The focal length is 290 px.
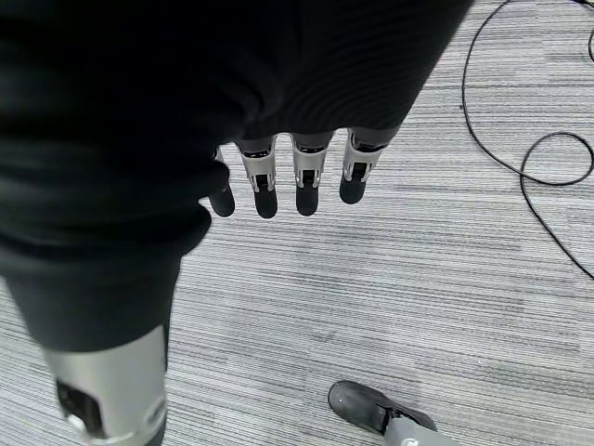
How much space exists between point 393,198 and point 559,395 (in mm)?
430

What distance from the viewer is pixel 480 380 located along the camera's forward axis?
501 mm

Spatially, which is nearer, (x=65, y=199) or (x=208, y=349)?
(x=65, y=199)

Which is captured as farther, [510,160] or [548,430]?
[510,160]

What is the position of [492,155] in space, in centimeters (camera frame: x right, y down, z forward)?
(42.4, -16.6, 59.2)

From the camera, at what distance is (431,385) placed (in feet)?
1.698

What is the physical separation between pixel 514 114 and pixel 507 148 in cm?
8.0

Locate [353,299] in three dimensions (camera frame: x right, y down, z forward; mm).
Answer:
(142, 125, 591)

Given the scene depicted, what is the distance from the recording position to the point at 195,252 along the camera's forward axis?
0.708 metres

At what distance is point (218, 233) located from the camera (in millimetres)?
706

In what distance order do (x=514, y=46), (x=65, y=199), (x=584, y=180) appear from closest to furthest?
(x=65, y=199), (x=584, y=180), (x=514, y=46)

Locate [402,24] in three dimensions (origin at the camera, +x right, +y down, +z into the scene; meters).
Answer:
(0.020, -0.036, 0.049)

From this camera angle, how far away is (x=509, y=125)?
60.2 centimetres

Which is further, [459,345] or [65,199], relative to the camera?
[459,345]

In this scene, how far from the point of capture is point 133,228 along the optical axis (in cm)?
4.8

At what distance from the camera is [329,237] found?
2.082 ft

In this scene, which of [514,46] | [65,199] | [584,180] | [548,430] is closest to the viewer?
[65,199]

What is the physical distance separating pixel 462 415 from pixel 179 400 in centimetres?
54.7

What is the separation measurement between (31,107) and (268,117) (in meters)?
0.045

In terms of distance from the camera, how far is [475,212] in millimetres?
572

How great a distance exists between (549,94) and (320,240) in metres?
0.559

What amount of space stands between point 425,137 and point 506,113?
16.4cm

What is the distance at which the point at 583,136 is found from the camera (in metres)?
0.562
